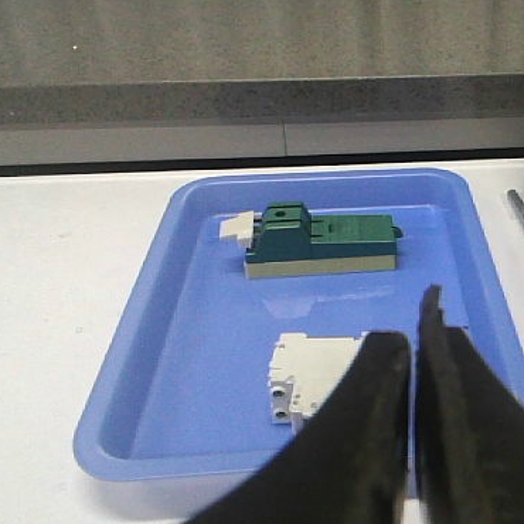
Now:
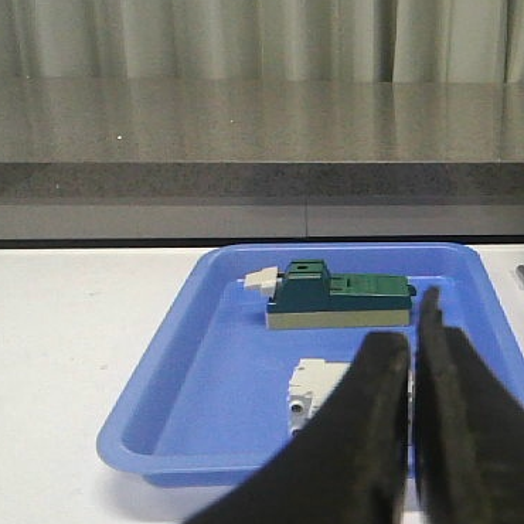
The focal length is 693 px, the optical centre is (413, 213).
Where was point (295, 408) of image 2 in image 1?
[276, 394]
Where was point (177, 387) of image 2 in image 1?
[156, 357]
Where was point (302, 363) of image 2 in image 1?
[282, 338]
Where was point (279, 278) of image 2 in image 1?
[256, 224]
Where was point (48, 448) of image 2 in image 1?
[27, 433]
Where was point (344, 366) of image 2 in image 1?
[326, 341]
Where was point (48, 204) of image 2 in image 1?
[5, 130]
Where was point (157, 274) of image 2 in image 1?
[128, 208]
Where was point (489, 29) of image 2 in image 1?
out of view
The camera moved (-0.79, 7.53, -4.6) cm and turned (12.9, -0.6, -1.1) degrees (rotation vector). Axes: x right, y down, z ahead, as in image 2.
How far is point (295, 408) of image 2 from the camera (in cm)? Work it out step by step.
In image 1: (276, 394)
Lens distortion: small
With the camera's turn undone = (276, 394) rotated by (-12.9, 0.6, 1.1) degrees = (266, 571)
Parallax in y = 571 − 408 = 163 px
Pixels from centre = 571 − 213 = 358 px
Depth = (focal length × move down − pixels from centre × move ahead) / parallax = (693 × 7.53 − 358 × (-4.6)) / 163 = (5218.29 − (-1646.8)) / 163 = 6865.09 / 163 = 42.1 cm
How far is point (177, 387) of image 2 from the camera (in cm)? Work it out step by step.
In image 1: (156, 357)
Lens distortion: small
With the camera's turn undone = (156, 357) rotated by (-12.9, 0.6, 1.1) degrees = (141, 524)
Parallax in y = 524 − 387 = 137 px
Pixels from centre = 524 − 213 = 311 px
Depth = (focal length × move down − pixels from centre × move ahead) / parallax = (693 × 7.53 − 311 × (-4.6)) / 137 = (5218.29 − (-1430.6)) / 137 = 6648.89 / 137 = 48.5 cm
